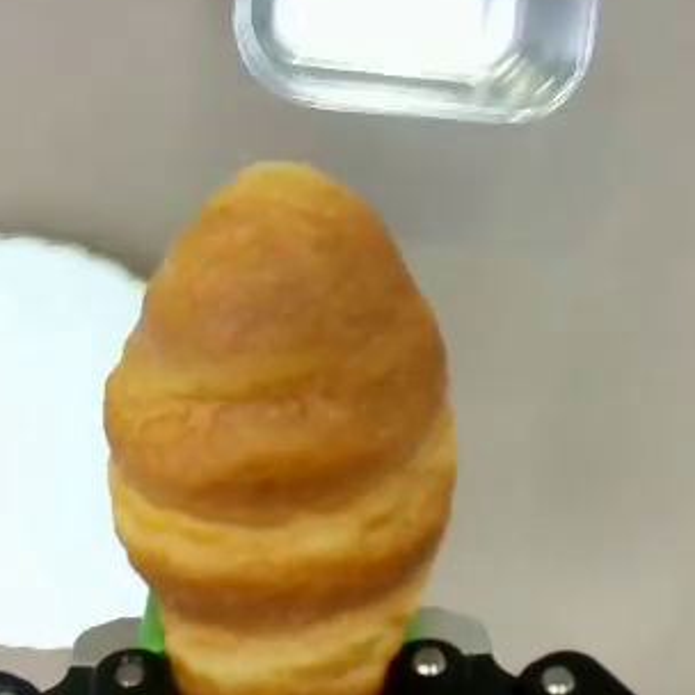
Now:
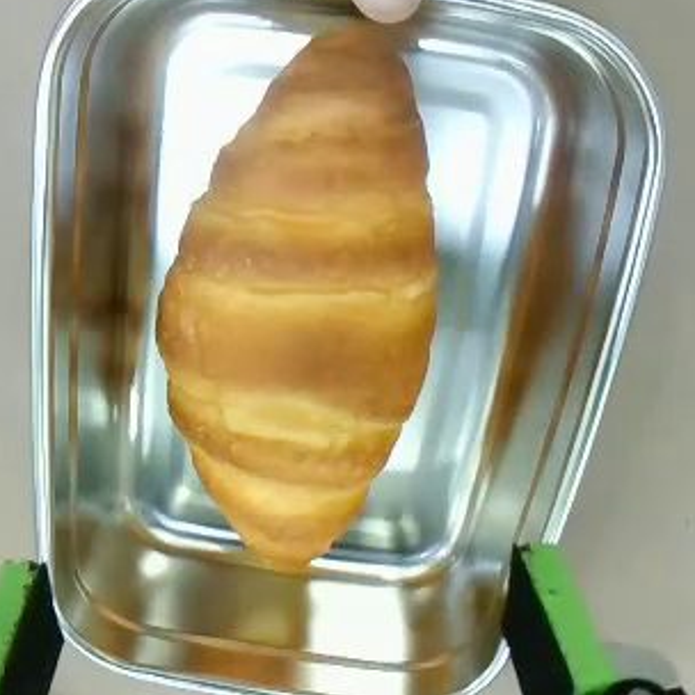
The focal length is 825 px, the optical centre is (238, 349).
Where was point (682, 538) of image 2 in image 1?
[676, 63]
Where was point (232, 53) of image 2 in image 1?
out of view
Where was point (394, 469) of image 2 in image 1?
out of view
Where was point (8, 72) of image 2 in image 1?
out of view
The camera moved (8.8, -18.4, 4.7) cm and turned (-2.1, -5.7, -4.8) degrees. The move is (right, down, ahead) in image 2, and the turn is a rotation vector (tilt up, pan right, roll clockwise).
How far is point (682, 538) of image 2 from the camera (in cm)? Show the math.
Same point in image 1: (676, 63)
Lens distortion: too large to triangulate
Depth ~ 24.5 cm
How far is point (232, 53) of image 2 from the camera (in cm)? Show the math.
Same point in image 1: out of view, so can't triangulate
Depth ~ 19.8 cm
